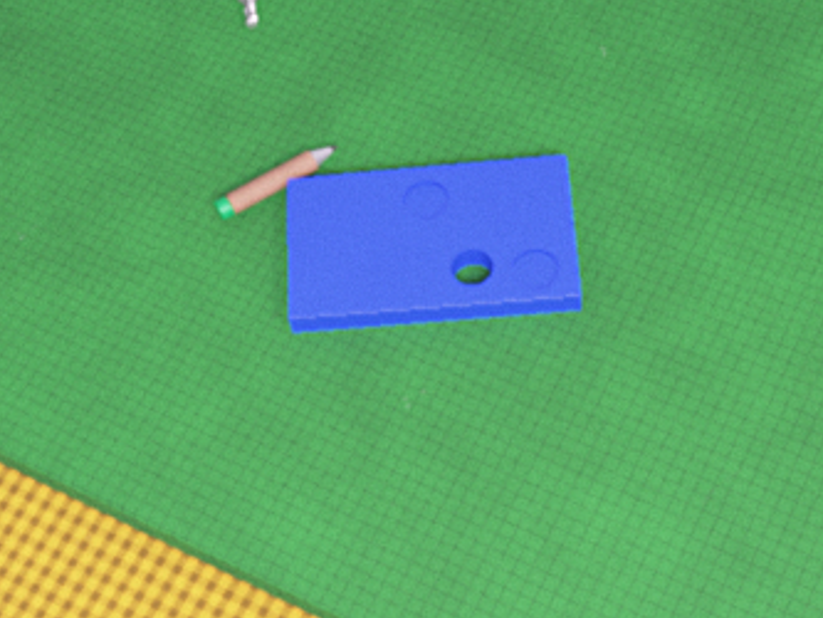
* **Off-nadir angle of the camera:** 30°
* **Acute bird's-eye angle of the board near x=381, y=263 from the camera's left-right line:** 2°
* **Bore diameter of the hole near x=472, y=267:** 2.8cm
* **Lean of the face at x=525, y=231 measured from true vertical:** 90°
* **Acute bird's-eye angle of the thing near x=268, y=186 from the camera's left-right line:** 31°
